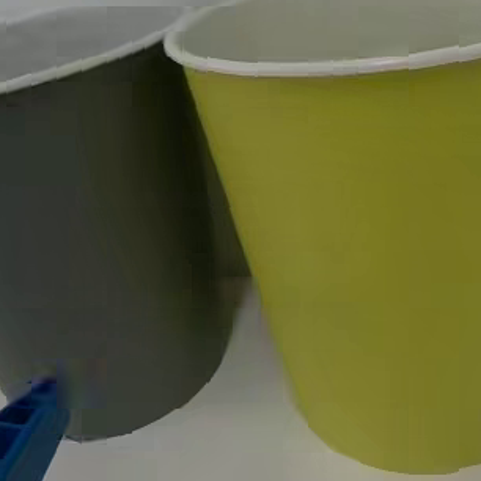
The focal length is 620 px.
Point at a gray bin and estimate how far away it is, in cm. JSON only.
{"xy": [69, 192], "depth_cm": 29.2}
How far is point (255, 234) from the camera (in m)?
0.279
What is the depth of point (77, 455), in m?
0.370
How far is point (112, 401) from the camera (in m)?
0.365
